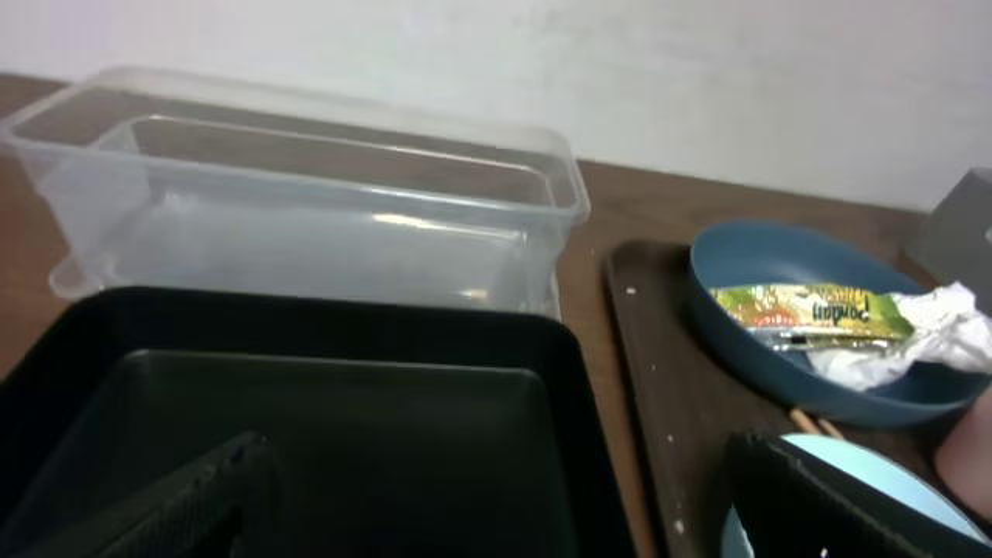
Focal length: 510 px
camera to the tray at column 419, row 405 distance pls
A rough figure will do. About 29 cm.
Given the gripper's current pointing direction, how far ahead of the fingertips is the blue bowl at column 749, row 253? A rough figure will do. About 34 cm.
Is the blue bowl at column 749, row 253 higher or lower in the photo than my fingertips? Higher.
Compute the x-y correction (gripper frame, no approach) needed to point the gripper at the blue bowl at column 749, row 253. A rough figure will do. 22 cm to the right, 10 cm down.
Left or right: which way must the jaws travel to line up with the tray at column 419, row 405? Left.
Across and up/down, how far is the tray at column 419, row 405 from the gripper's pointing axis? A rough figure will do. 5 cm to the left, 12 cm down.
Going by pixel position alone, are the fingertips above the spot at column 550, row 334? No.
